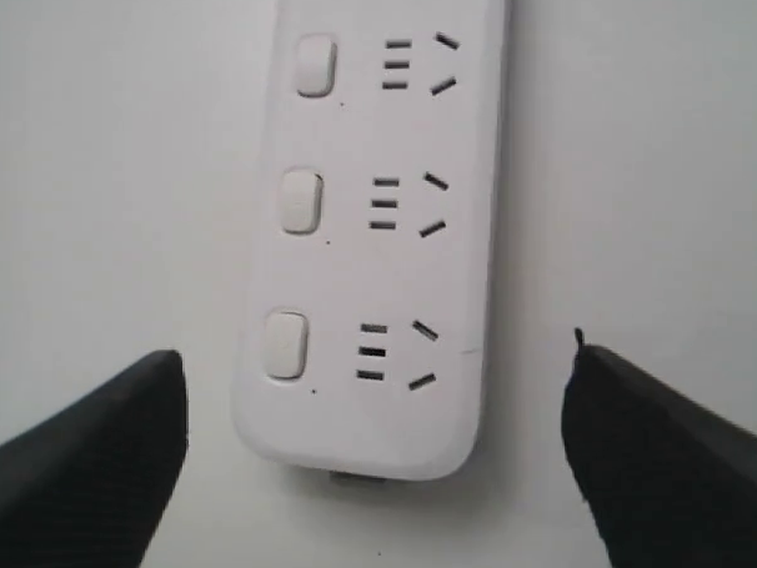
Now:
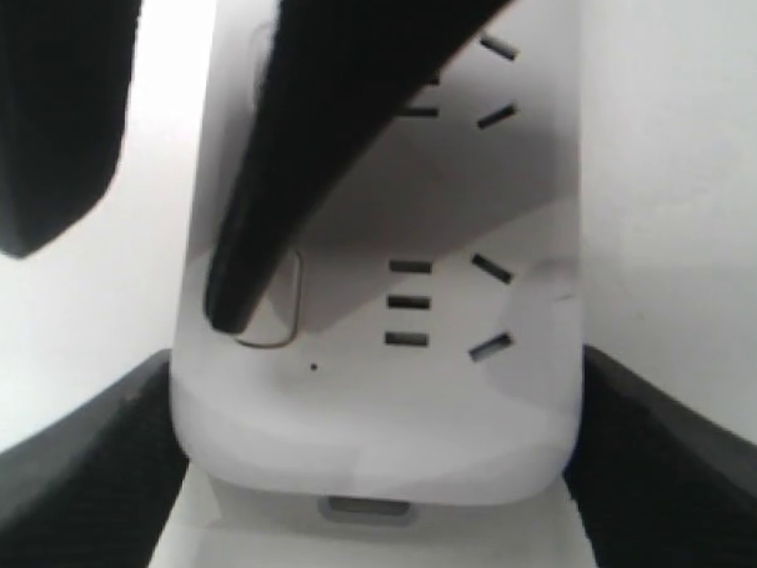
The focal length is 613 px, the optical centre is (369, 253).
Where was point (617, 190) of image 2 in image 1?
[576, 229]
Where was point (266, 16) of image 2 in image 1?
[307, 164]
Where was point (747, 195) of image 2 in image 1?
[678, 220]
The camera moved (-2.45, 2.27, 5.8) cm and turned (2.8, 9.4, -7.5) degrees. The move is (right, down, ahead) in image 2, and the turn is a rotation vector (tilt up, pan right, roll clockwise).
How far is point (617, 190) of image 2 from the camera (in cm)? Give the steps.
In image 1: (576, 229)
Lens distortion: small
Corrected for the turn = (576, 229) rotated by (-2.8, -9.4, 7.5) degrees = (469, 279)
Disparity in x = 469 - 617 = -148 px
Pixels from centre = 469 - 369 = 100 px
Depth = (focal length · move right - pixels from centre · move ahead) / disparity = (613 · (-2.45) - 100 · 5.8) / (-148) = (-1501.85 - 580) / (-148) = -2081.85 / (-148) = 14.1 cm
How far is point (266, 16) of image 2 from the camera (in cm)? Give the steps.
In image 1: (307, 164)
Lens distortion: small
Corrected for the turn = (307, 164) rotated by (-2.8, -9.4, 7.5) degrees = (214, 178)
Disparity in y = 178 - 16 = 162 px
Pixels from centre = 178 - 253 = -75 px
Depth = (focal length · move down - pixels from centre · move ahead) / disparity = (613 · 2.27 - (-75) · 5.8) / 162 = (1391.51 - (-435)) / 162 = 1826.51 / 162 = 11.3 cm
